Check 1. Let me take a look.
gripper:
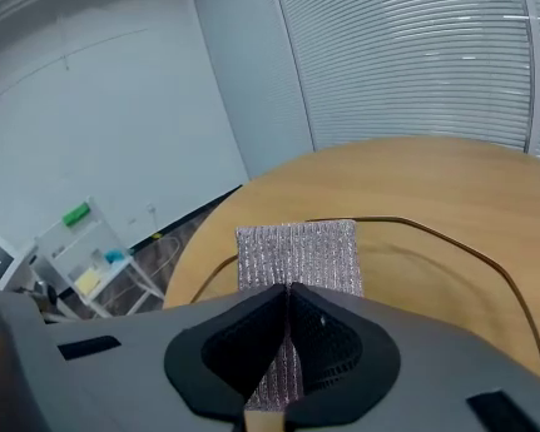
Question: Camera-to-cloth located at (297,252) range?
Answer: 129 mm

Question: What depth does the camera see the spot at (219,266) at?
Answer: 320 mm

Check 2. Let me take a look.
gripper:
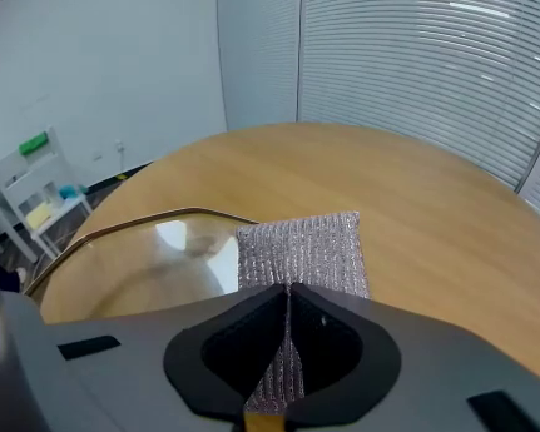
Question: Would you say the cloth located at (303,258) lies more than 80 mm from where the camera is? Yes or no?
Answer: yes

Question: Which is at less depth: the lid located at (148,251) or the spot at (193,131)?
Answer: the lid located at (148,251)

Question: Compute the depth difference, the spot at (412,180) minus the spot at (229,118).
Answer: -1391 mm

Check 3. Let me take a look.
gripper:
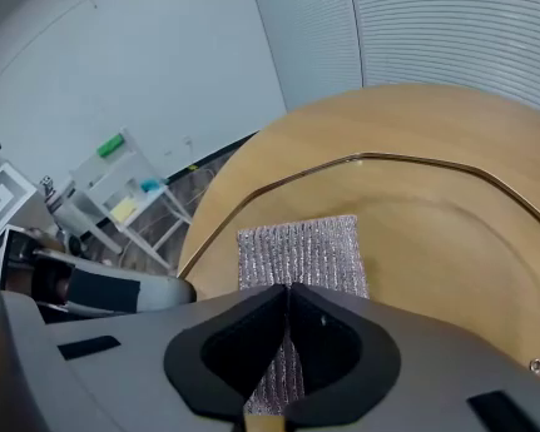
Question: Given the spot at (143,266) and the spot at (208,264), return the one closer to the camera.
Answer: the spot at (208,264)

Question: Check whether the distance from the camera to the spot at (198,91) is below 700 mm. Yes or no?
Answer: no

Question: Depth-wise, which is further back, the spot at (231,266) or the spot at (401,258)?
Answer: the spot at (231,266)

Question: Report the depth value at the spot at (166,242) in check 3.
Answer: 1452 mm

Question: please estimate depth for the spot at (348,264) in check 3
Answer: 118 mm

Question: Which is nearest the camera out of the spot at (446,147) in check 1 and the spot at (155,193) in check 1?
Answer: the spot at (446,147) in check 1

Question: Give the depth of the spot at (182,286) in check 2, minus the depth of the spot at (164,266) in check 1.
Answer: -1381 mm

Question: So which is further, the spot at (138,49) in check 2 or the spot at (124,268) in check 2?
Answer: the spot at (138,49) in check 2

